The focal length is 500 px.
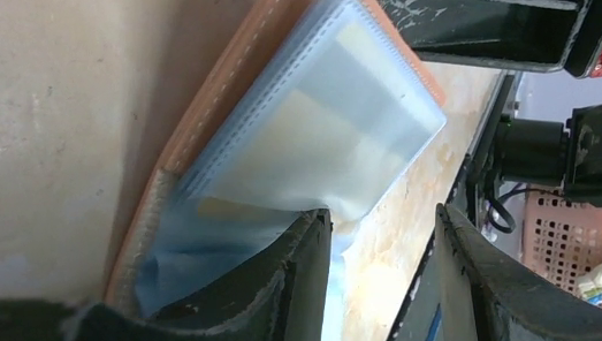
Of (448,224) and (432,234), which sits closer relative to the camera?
(448,224)

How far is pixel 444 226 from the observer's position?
0.123 m

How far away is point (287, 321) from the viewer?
0.085 meters

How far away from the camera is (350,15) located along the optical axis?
0.346 feet

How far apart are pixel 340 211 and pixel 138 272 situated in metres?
0.069

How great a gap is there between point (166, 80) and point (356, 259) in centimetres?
13.2

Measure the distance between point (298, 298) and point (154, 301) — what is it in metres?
0.032

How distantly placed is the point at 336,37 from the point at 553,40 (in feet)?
0.307

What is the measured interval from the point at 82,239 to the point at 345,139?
6.7 centimetres

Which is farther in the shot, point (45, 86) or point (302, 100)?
point (302, 100)

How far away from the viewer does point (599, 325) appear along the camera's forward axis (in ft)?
0.184

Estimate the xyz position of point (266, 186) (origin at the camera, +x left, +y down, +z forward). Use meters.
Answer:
(0.008, 0.004, 0.124)

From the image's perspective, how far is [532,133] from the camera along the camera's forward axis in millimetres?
435

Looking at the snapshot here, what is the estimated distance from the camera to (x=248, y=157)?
0.113m

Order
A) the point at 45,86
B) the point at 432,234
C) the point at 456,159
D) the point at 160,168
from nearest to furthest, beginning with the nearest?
the point at 45,86
the point at 160,168
the point at 432,234
the point at 456,159

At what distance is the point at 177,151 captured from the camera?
108 millimetres

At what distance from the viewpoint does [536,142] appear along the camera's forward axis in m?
0.429

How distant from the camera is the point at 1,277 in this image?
0.087 metres

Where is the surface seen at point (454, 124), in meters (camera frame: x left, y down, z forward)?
(-0.107, -0.032, 0.336)

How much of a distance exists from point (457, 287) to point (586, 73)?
99mm

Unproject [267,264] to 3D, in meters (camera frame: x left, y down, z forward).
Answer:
(0.006, 0.018, 0.101)

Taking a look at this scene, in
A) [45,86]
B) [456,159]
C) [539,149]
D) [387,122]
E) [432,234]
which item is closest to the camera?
[45,86]

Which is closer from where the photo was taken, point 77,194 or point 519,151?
point 77,194
